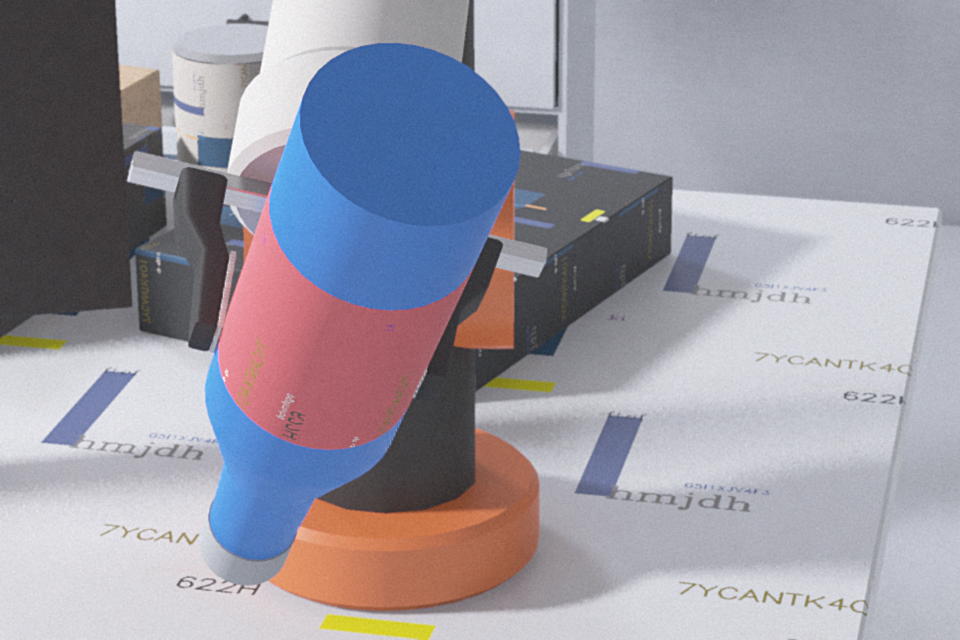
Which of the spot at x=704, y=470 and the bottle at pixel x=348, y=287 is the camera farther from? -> The spot at x=704, y=470 is more distant.
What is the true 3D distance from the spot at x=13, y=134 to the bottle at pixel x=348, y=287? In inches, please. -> Somewhere around 22.1 inches.
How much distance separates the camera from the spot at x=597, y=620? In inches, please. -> 45.3 inches, roughly.
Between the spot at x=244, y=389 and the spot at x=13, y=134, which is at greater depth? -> The spot at x=13, y=134 is further away.
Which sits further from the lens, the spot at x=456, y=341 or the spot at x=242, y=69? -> The spot at x=242, y=69 sits farther back.
